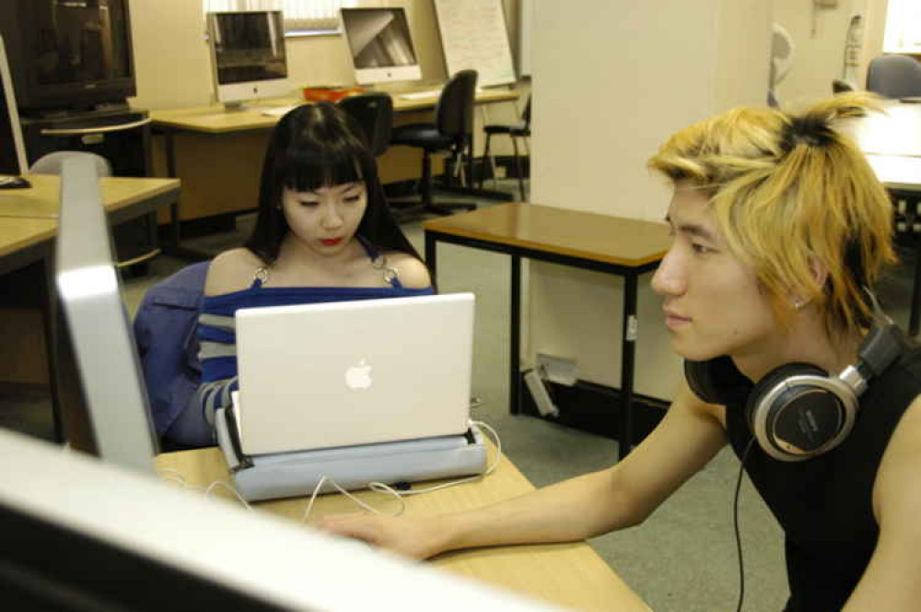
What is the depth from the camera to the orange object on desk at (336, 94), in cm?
554.1
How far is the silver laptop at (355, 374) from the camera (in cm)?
122.2
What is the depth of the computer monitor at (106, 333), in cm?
42.8
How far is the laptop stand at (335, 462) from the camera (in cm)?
130.4
